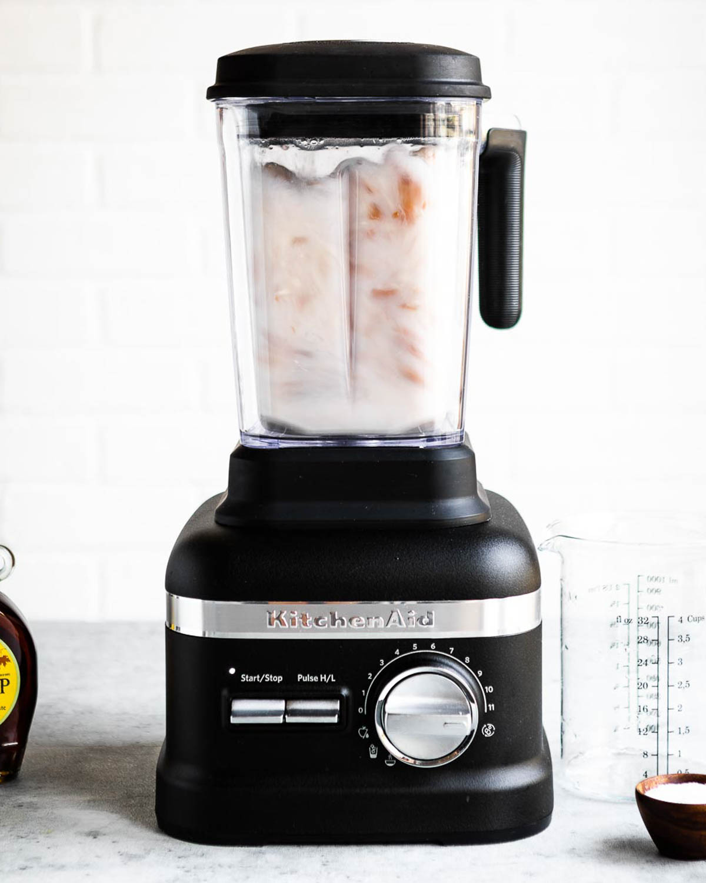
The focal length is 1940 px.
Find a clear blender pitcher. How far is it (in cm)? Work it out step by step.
Position in the image: (360, 239)
Endpoints: (360, 45), (360, 441)
Span in pixels = 441 - 45 = 396 px
Actual span ≈ 21.9 cm
Distance from the camera = focal length × actual span / span in pixels = 1940 × 21.9 / 396 = 107.3 cm
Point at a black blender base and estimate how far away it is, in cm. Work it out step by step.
Position in the image: (369, 839)
Endpoints: (170, 836), (549, 823)
Span in pixels = √((549 - 170)² + (836 - 823)²) = 379 px
Actual span ≈ 20.7 cm
Distance from the camera = focal length × actual span / span in pixels = 1940 × 20.7 / 379 = 106.0 cm
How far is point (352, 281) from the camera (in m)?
1.067
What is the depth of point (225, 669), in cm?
104.8
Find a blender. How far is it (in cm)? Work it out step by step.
Position in the image: (360, 473)
Endpoints: (347, 838), (366, 47)
Span in pixels = √((366 - 347)² + (838 - 47)²) = 791 px
Actual span ≈ 43.1 cm
Distance from the camera = focal length × actual span / span in pixels = 1940 × 43.1 / 791 = 105.7 cm
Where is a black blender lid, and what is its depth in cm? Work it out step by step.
Position in the image: (349, 72)
Endpoints: (216, 72), (478, 72)
Span in pixels = 478 - 216 = 262 px
Actual span ≈ 14.1 cm
Distance from the camera = focal length × actual span / span in pixels = 1940 × 14.1 / 262 = 104.4 cm
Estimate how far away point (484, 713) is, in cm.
105.2
